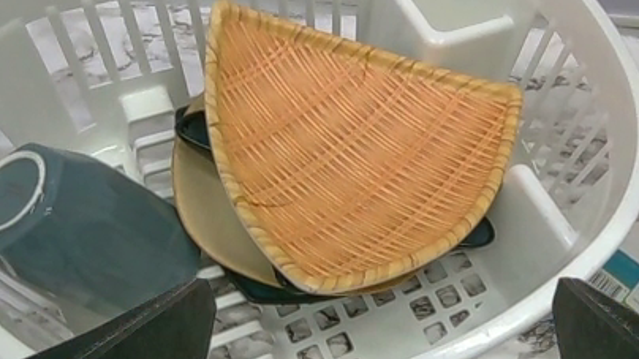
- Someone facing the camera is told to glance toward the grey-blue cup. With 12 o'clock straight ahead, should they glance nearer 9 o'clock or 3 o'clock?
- 3 o'clock
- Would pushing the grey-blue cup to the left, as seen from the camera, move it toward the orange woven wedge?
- no
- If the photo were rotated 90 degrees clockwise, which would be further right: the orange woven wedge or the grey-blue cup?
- the orange woven wedge
